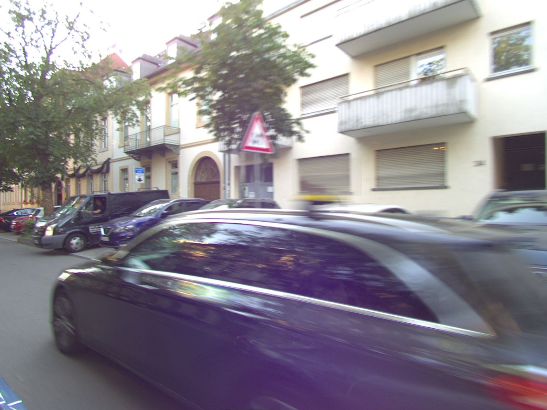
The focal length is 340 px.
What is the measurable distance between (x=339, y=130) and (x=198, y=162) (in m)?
8.85

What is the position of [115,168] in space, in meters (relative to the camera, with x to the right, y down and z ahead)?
(-10.98, -2.44, 23.13)

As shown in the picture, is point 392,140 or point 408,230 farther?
point 392,140

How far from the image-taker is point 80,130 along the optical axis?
1771cm

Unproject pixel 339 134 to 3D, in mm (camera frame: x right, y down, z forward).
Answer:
(2082, -2185, 10889)

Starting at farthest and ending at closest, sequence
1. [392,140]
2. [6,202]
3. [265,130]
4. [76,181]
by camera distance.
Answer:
[6,202]
[76,181]
[392,140]
[265,130]

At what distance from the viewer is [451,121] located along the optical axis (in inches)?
377

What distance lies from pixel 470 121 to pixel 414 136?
1499 mm

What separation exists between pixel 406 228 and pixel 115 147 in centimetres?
2483

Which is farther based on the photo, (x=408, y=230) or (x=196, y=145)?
(x=196, y=145)

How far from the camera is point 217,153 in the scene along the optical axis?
1634 cm

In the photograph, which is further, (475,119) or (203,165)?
(203,165)

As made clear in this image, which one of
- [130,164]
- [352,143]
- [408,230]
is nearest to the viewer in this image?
[408,230]

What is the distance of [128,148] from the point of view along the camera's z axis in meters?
21.9

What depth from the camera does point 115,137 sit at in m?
23.2

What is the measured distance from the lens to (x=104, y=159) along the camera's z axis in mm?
24243

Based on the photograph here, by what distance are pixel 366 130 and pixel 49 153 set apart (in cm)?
1277

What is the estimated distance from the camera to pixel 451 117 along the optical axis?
30.3 ft

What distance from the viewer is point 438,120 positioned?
941 centimetres

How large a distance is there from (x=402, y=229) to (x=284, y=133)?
23.0 feet

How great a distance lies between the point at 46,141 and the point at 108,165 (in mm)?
9640

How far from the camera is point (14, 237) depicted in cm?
1838

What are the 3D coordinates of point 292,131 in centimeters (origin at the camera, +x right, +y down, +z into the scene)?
(45, -175, 831)
